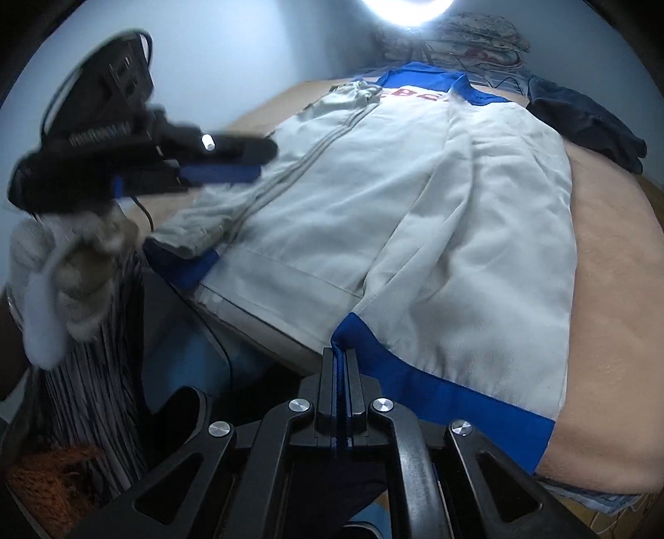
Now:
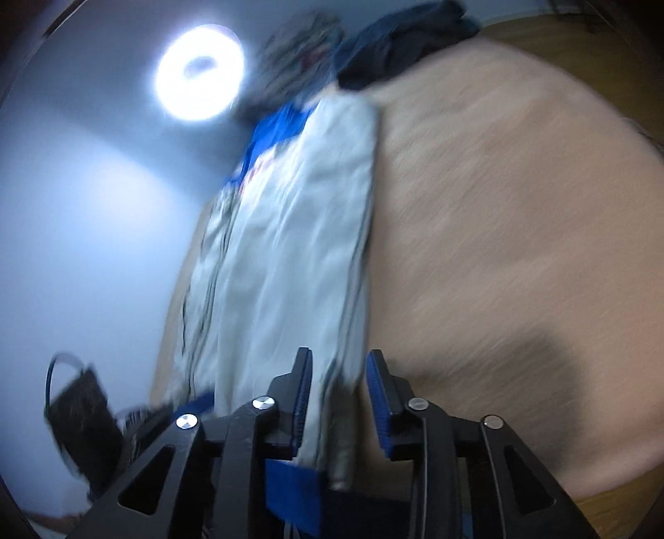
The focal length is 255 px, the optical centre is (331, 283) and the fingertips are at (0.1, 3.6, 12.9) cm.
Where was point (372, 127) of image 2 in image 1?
[569, 168]
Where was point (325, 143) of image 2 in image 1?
[531, 141]
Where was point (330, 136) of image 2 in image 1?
[533, 140]
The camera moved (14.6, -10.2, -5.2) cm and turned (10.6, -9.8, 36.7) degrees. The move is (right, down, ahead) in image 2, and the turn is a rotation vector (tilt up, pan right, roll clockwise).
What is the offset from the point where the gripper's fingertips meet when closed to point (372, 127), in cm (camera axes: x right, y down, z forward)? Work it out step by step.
Same point in image 1: (569, 168)
Lens distortion: too large to triangulate
Depth by eye ≈ 23.5 cm
Right of the camera ≈ 4.4 cm
Down from the camera ≈ -17.0 cm
From the fingertips = (right, down, depth) − fingertips = (4.4, -17.0, 23.5) − (0.1, 3.6, 12.9) = (4.3, -20.6, 10.6) cm
Would the fingertips close on that exact spot? no
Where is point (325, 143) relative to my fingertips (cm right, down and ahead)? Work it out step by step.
Same point in image 1: (531, 141)
Lens distortion: too large to triangulate
Depth by eye ≈ 27.0 cm
Right of the camera ≈ -0.7 cm
Down from the camera ≈ -16.8 cm
From the fingertips = (right, down, depth) − fingertips = (-0.7, -16.8, 27.0) − (0.1, 3.6, 12.9) = (-0.8, -20.4, 14.1) cm
Would the fingertips close on that exact spot? no
